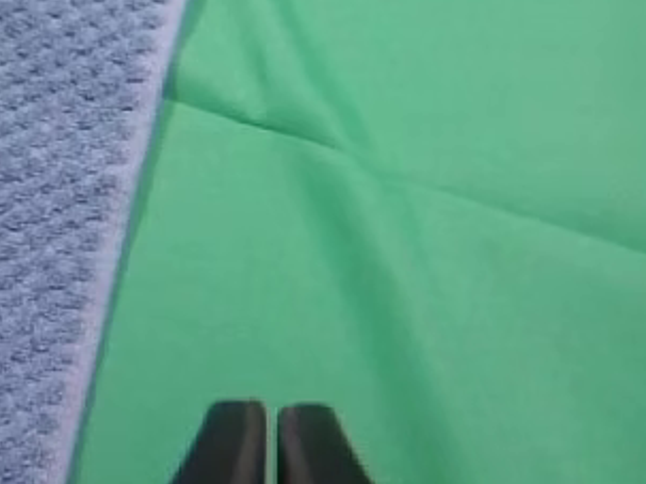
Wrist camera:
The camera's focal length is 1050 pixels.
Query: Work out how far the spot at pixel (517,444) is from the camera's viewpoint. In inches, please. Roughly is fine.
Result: The depth is 12 inches.
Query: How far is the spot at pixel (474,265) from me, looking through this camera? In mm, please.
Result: Around 320 millimeters.
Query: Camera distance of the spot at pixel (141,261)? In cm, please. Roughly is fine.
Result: Estimated at 31 centimeters.
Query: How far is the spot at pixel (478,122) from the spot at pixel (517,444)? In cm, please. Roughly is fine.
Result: About 10 centimeters, straight-line.
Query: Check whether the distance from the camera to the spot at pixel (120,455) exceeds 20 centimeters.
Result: yes
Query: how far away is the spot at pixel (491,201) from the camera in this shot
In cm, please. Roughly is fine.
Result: The camera is 32 centimeters from the spot at pixel (491,201).
